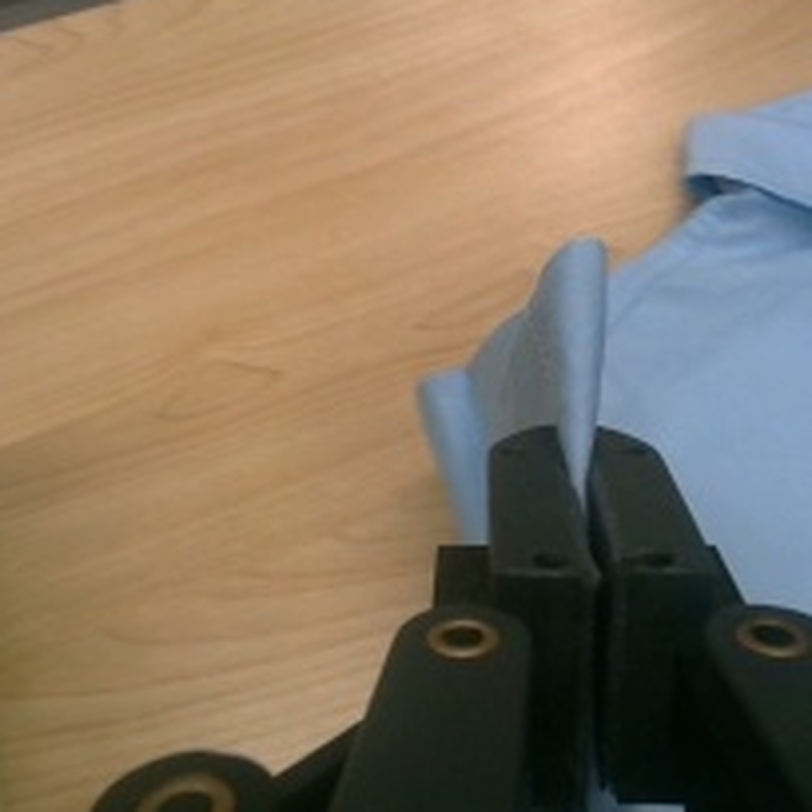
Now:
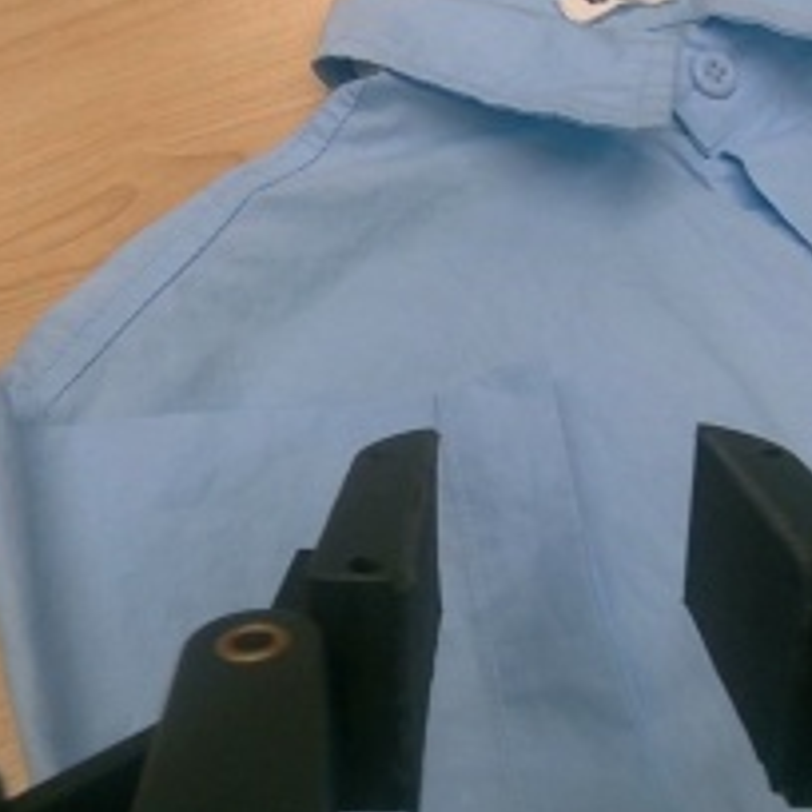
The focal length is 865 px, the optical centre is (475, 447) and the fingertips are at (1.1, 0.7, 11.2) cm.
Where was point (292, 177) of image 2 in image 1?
[677, 270]
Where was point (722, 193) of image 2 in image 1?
out of view
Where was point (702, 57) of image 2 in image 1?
out of view
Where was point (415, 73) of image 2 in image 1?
[779, 191]
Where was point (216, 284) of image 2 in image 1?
[627, 351]
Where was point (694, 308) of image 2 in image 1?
out of view
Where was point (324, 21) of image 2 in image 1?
[686, 143]
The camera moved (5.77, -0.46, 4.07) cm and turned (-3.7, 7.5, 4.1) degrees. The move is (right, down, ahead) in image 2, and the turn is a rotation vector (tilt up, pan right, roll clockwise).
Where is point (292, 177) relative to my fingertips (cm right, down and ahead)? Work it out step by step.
Same point in image 1: (677, 270)
Lens distortion: small
Without the rotation = (677, 270) rotated by (3.7, -7.5, -4.1) degrees = (548, 205)
Disparity in x = 548 - 292 = 256 px
Pixels from centre = 548 - 475 = 73 px
Depth = (focal length * move right - pixels from centre * move ahead) / disparity = (865 * 5.77 - 73 * 4.07) / 256 = (4991.05 - 297.11) / 256 = 4693.94 / 256 = 18.3 cm
Right of the camera = (x - centre x) * depth / focal length = (292 - 475) * 18.3 / 865 = -3.9 cm
Down from the camera = (y - centre y) * depth / focal length = (177 - 447) * 18.3 / 865 = -5.7 cm
From the fingertips = (right, down, depth) - fingertips = (-3.9, -5.7, 18.3) - (1.1, 0.7, 11.2) = (-5.0, -6.4, 7.1) cm
Would closing now pinch that exact spot? no
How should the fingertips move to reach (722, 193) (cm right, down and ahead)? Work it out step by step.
Same point in image 1: out of view, so can't triangulate
Depth ~ 20.0 cm
Right of the camera = (x - centre x) * depth / focal length = (722 - 475) * 20.0 / 865 = 5.7 cm
Down from the camera = (y - centre y) * depth / focal length = (193 - 447) * 20.0 / 865 = -5.9 cm
From the fingertips = (right, down, depth) - fingertips = (5.7, -5.9, 20.0) - (1.1, 0.7, 11.2) = (4.6, -6.6, 8.8) cm
Would closing now pinch that exact spot? no
